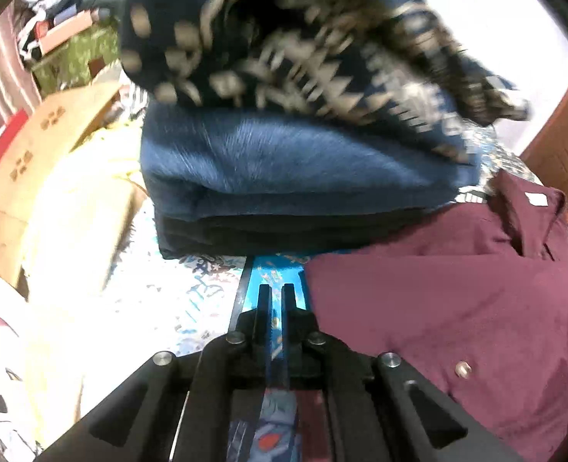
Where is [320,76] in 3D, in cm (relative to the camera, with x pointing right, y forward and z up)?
(1.2, 6.4, 5.0)

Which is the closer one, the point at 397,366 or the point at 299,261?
the point at 397,366

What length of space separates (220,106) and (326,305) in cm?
13.5

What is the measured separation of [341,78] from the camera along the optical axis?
64 mm

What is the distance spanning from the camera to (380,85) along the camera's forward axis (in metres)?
0.065

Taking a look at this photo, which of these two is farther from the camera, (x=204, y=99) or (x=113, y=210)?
(x=113, y=210)

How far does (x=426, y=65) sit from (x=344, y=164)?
0.054 metres

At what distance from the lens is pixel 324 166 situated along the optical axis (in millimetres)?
90

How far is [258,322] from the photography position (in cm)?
9.4

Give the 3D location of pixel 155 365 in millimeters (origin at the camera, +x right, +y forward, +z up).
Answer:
(-42, 60, -44)

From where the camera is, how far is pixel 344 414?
4.5cm

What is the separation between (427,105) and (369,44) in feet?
0.114

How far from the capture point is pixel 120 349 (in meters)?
0.134

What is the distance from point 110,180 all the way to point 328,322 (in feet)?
0.690

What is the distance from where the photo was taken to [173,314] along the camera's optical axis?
161 mm

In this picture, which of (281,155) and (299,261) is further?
(299,261)

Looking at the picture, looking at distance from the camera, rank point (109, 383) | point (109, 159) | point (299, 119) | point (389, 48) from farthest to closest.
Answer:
point (109, 159) > point (109, 383) > point (299, 119) > point (389, 48)

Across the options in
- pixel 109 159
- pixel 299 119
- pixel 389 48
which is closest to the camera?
pixel 389 48

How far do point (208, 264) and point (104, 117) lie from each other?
46.2 cm

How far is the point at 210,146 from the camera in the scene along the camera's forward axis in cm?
8.0

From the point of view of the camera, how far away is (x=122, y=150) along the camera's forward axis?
183mm

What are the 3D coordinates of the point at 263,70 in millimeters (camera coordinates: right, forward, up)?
(-6, 62, 51)

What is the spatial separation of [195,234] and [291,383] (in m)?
0.109
